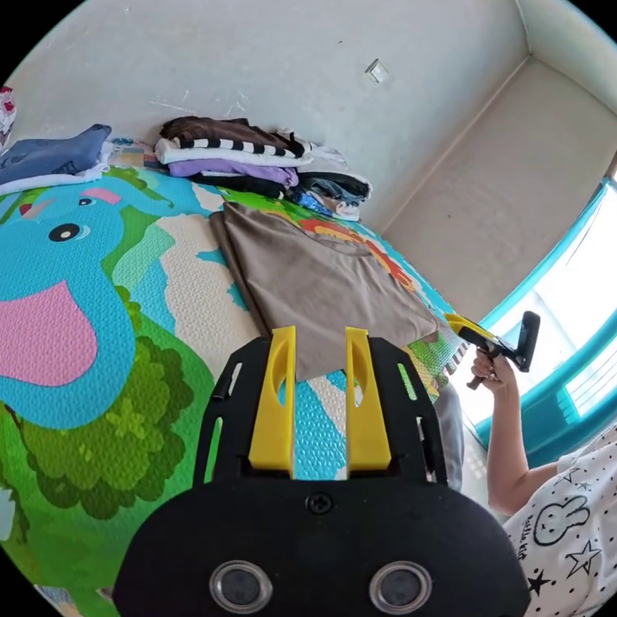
How far from the camera would you say the surface at column 151, row 266 is (metres)? Just the number.

0.273

Quick one: depth of the surface at column 196, row 284 (metres)? Just the number.

0.293

Judge whether the surface at column 274, row 177 lies more than 0.39m away from the camera. Yes or no?

Yes

what depth is the surface at column 340, row 422 at
[metres] Just the number.

0.237

How far is the surface at column 147, row 283 located from the surface at column 151, row 266 (metres)? Just the number.

0.038

